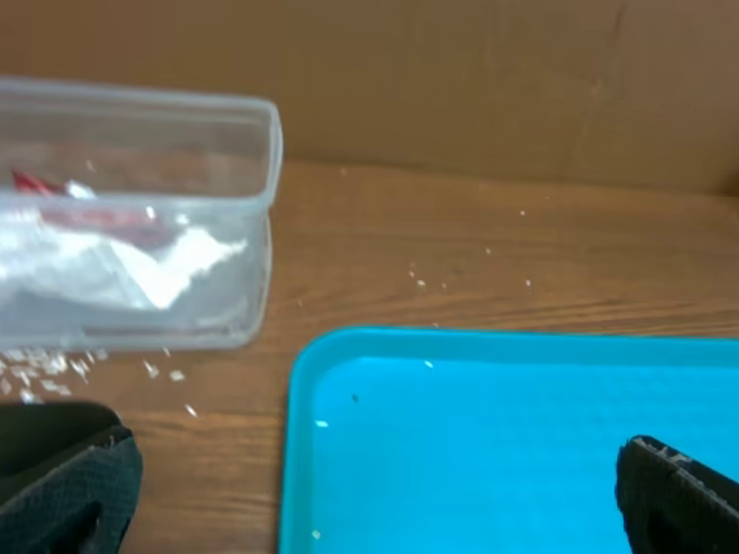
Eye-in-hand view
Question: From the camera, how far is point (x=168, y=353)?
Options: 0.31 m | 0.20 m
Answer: 0.31 m

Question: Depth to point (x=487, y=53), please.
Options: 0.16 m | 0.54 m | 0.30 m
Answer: 0.54 m

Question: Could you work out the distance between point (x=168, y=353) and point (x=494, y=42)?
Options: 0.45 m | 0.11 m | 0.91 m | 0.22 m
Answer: 0.45 m

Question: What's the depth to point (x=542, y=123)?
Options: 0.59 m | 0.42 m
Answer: 0.59 m

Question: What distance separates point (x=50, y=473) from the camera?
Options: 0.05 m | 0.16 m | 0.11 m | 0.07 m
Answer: 0.07 m

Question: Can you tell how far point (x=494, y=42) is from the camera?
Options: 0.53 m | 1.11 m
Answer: 0.53 m

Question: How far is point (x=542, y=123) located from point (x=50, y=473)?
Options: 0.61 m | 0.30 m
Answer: 0.61 m

